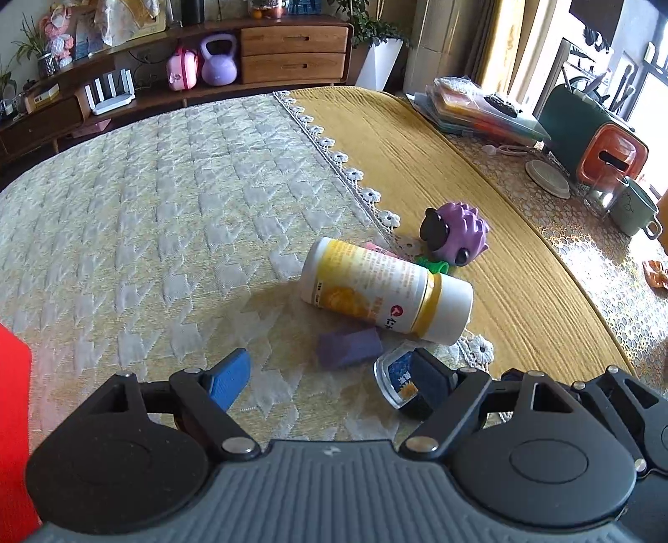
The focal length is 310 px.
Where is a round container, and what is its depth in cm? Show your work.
Position in the image: (390, 293)
Endpoints: (303, 266), (469, 317)
Size in the image = sqrt((469 - 303)^2 + (317 - 266)^2) = 174 px
True size: about 10.6 cm
Depth = focal length * true size / size in the image = 310 * 10.6 / 174 = 18.9 cm
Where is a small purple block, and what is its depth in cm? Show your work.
Position in the image: (337, 349)
Endpoints: (316, 353), (381, 342)
Size in the image = sqrt((381 - 316)^2 + (353 - 342)^2) = 66 px
True size: about 4.0 cm
Depth = focal length * true size / size in the image = 310 * 4.0 / 66 = 18.8 cm
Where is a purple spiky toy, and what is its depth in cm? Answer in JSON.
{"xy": [453, 230], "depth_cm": 22.5}
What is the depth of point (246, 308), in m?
0.213
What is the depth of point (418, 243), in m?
0.265
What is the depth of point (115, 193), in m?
0.275
